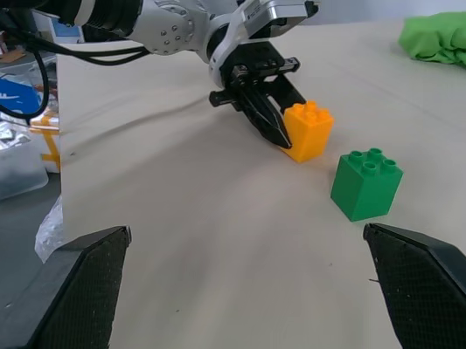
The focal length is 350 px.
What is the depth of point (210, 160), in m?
0.31
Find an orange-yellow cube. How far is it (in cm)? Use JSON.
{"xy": [309, 122], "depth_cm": 29.0}
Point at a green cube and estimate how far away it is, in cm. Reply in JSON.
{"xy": [366, 182], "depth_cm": 23.2}
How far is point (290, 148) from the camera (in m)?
0.31
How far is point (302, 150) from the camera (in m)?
0.30
